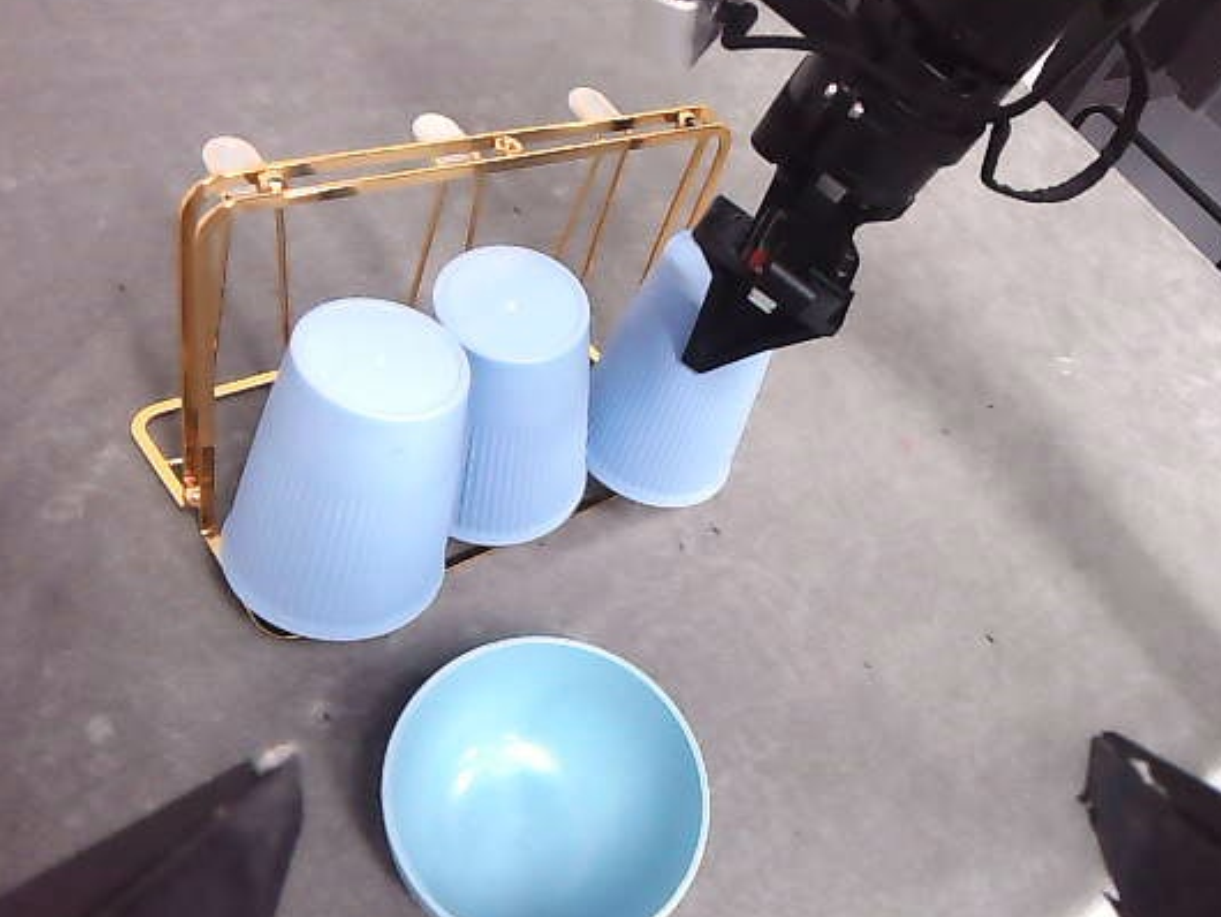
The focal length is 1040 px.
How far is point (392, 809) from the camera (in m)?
0.36
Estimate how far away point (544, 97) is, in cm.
71.5
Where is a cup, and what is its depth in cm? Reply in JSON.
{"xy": [353, 471], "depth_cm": 33.9}
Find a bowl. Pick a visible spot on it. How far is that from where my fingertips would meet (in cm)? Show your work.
Where the fingertips would meet: pixel (705, 771), depth ≈ 12.3 cm
Bowl: pixel (544, 770), depth ≈ 42.8 cm
Ahead = object depth − fingertip depth = 42.8 − 12.3 = 30.5 cm
Right of the fingertips ≈ -6.3 cm
Down from the fingertips ≈ 7.3 cm
Distance = √(ahead² + right² + down²) = √(30.5² + (-6.3)² + 7.3²) = 32.0 cm
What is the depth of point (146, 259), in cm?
51.8
